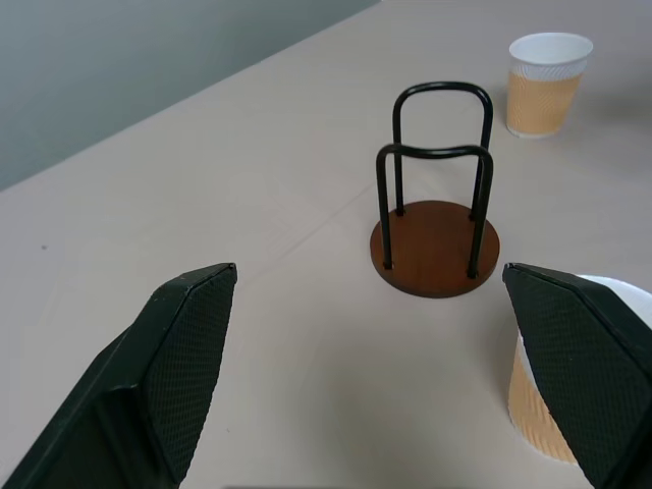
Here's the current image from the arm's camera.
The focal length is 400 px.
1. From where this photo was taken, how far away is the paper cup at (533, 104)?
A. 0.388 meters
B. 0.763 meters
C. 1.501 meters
A.
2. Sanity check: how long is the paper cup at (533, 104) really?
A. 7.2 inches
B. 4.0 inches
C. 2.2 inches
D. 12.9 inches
B.
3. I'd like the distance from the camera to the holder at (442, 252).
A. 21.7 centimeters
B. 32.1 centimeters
B.
